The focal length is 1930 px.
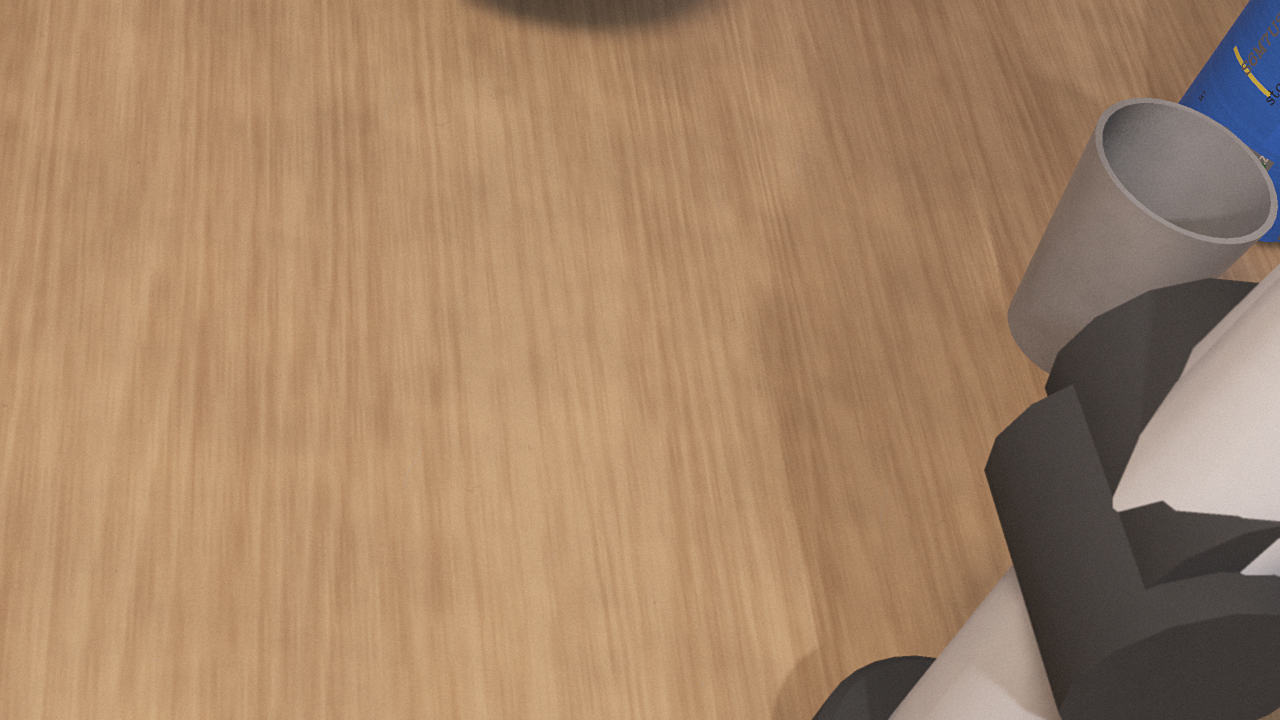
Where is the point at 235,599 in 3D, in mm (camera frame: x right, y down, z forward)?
(-133, 78, 633)

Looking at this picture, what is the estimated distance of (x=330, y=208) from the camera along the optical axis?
2.474ft

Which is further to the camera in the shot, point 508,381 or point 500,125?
point 500,125

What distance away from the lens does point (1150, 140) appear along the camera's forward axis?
79.6cm

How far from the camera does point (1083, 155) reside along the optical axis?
768mm

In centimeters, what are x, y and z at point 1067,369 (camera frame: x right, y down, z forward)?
(11.9, 0.3, 53.5)

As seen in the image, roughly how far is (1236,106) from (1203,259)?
15.9 centimetres

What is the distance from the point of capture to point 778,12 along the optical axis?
36.22 inches

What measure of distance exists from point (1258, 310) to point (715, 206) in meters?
0.372

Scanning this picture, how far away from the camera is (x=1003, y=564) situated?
74.3 centimetres

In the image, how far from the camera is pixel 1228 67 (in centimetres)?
87.8

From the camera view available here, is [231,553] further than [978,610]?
Yes

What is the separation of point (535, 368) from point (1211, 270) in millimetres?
267

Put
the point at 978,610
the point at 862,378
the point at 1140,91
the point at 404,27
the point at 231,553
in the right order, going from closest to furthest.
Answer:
1. the point at 978,610
2. the point at 231,553
3. the point at 862,378
4. the point at 404,27
5. the point at 1140,91

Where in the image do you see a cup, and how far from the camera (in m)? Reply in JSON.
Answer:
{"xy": [1126, 238], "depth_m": 0.748}

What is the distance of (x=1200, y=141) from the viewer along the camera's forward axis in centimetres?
79.1

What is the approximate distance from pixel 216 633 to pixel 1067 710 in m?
0.273

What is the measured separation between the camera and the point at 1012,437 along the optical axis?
21.31 inches
